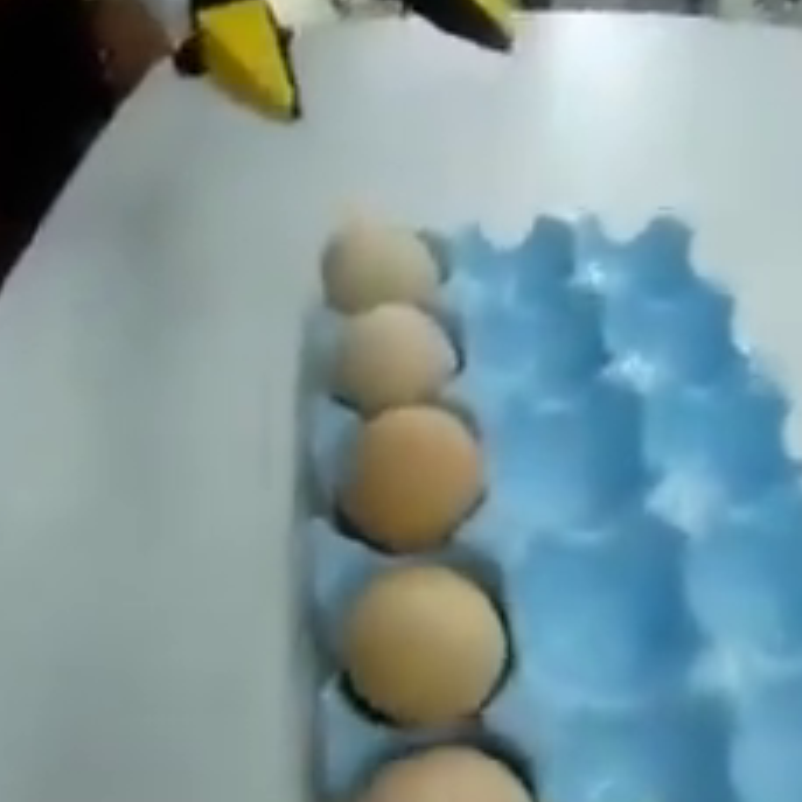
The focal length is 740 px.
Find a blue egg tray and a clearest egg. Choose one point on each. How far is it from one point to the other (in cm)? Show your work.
Blue egg tray: pixel (695, 684), depth ≈ 16.6 cm
Clearest egg: pixel (408, 492), depth ≈ 18.1 cm
Gap across the image ≈ 8.2 cm
Depth gap = 18.1 − 16.6 = 1.5 cm
Total distance = √(gap across the image² + depth gap²) = √(8.2² + 1.5²) = 8.3 cm
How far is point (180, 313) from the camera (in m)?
0.29
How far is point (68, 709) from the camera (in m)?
0.20
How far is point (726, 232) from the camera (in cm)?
31.8
